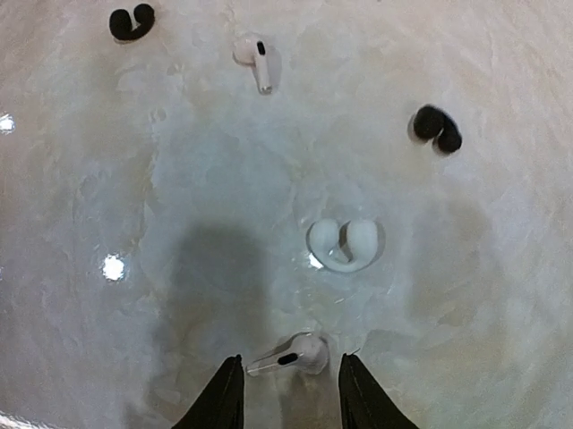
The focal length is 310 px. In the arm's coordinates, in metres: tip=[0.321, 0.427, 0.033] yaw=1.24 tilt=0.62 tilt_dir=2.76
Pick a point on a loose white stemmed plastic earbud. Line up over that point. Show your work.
Loose white stemmed plastic earbud: at (295, 352)
Spot straight below the gripper: (290, 359)
Error right in the image ≈ 0.003 m
Error up in the image ≈ 0.001 m
Image right, in the arm's axes = (cos(yaw), sin(yaw)) = (cos(1.24), sin(1.24)) = (0.325, 0.946)
Image up, in the arm's axes = (-sin(yaw), cos(yaw)) = (-0.946, 0.325)
Move = error right × image right + error up × image up = 0.003 × (0.325, 0.946) + 0.001 × (-0.946, 0.325) = (0.000, 0.003) m
Goal = tip + move = (0.321, 0.427) + (0.000, 0.003) = (0.321, 0.430) m
Length of the move = √(0.000² + 0.003²) = 0.003 m
Lined up to begin with (within 0.02 m)? 0.003 < 0.02, so yes
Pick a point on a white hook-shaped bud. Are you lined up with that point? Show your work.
White hook-shaped bud: at (362, 240)
Spot straight below the gripper: (290, 359)
Error right in the image ≈ 0.032 m
Error up in the image ≈ 0.045 m
Image right, in the arm's axes = (cos(yaw), sin(yaw)) = (cos(1.24), sin(1.24)) = (0.325, 0.946)
Image up, in the arm's axes = (-sin(yaw), cos(yaw)) = (-0.946, 0.325)
Move = error right × image right + error up × image up = 0.032 × (0.325, 0.946) + 0.045 × (-0.946, 0.325) = (-0.032, 0.045) m
Goal = tip + move = (0.321, 0.427) + (-0.032, 0.045) = (0.289, 0.472) m
Length of the move = √((-0.032)² + 0.045²) = 0.055 m
Lined up (within 0.02 m)? 0.055 ≥ 0.02, so no
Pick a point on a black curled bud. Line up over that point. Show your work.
Black curled bud: at (436, 128)
Spot straight below the gripper: (290, 359)
Error right in the image ≈ 0.071 m
Error up in the image ≈ 0.095 m
Image right, in the arm's axes = (cos(yaw), sin(yaw)) = (cos(1.24), sin(1.24)) = (0.325, 0.946)
Image up, in the arm's axes = (-sin(yaw), cos(yaw)) = (-0.946, 0.325)
Move = error right × image right + error up × image up = 0.071 × (0.325, 0.946) + 0.095 × (-0.946, 0.325) = (-0.067, 0.098) m
Goal = tip + move = (0.321, 0.427) + (-0.067, 0.098) = (0.254, 0.525) m
Length of the move = √((-0.067)² + 0.098²) = 0.119 m
Lined up to begin with (within 0.02 m)? 0.119 ≥ 0.02, so no
